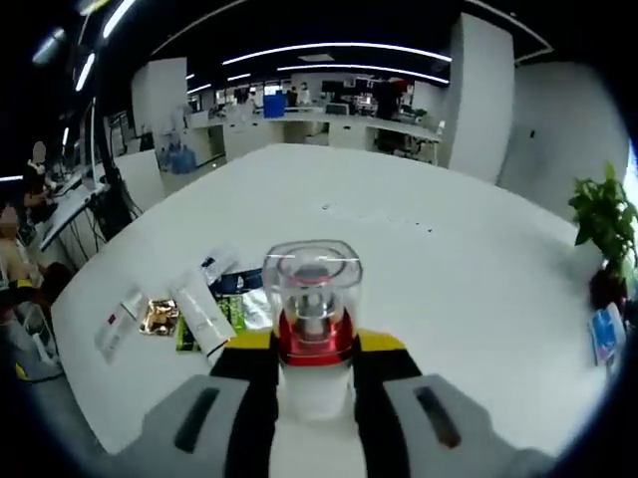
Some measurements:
I need to know: is the white tube at pixel (202, 319) nearer the camera than point (234, 139) is?
Answer: Yes.
Point (398, 87) farther than point (302, 167) by? Round it.
Answer: 2.2 m.
How far away from the viewer does point (176, 181) sit? Round it.
Answer: 2.6 m.
how far away is point (369, 189) from the camera in this shot
Round it.
Answer: 0.5 m.
Depth to point (432, 111), please. Round it.
Answer: 3.7 m.
